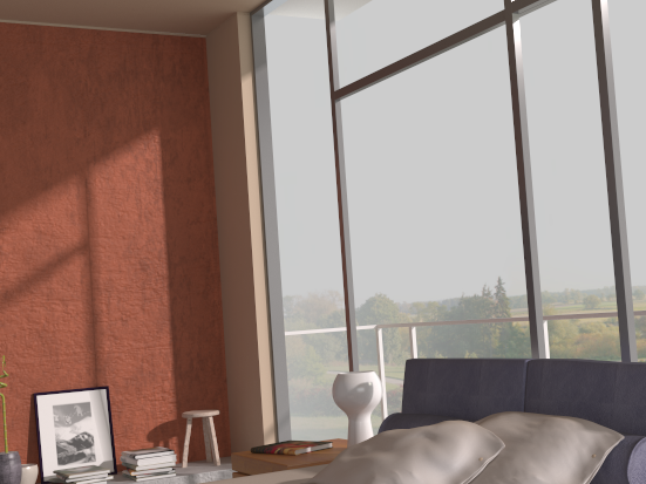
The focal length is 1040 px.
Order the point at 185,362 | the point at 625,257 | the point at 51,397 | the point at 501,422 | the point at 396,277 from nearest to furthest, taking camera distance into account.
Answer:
the point at 501,422
the point at 625,257
the point at 51,397
the point at 185,362
the point at 396,277

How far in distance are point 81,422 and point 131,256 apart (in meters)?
1.11

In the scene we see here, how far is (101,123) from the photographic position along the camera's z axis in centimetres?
689

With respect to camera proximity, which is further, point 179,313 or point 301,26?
point 301,26

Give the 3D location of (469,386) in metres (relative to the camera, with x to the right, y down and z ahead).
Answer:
(0.56, 0.55, 3.92)

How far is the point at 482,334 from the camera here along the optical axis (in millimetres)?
23009

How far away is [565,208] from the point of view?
2275cm

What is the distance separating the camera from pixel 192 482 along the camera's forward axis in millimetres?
6328

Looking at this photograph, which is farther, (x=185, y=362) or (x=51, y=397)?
(x=185, y=362)

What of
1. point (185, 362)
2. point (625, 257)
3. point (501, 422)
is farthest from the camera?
point (185, 362)

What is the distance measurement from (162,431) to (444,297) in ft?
55.2

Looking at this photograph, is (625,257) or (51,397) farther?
(51,397)

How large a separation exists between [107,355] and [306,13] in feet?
8.44

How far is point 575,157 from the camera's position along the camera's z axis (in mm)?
22765

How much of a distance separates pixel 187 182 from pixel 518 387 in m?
3.92

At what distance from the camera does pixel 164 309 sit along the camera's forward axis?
22.8ft

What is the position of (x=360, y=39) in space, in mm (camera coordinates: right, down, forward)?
(874, -4678, 24033)

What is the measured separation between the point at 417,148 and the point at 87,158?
17.2 metres

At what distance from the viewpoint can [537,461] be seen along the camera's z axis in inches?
118

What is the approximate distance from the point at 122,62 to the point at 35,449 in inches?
100

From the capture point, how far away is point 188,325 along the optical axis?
7.02 meters

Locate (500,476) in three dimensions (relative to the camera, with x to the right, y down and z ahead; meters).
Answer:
(0.52, 0.69, 3.03)

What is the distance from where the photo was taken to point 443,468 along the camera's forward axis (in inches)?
124
